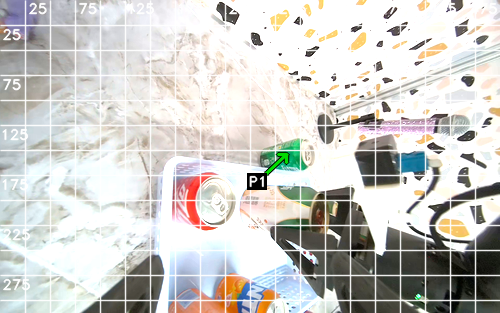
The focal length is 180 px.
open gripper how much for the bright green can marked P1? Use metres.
0.057 m.
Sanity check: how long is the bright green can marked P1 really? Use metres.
0.119 m.
